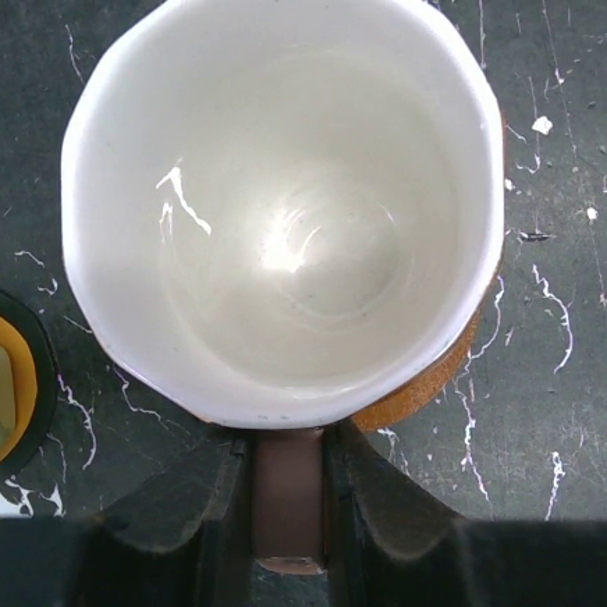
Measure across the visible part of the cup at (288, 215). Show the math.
Real size ≈ 8.0 cm
Edge pixels: (63, 215), (501, 215)
Size in the image = 501 − 63 = 438 px
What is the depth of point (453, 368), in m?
0.216
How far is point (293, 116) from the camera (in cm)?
12.7
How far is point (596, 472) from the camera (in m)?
0.223
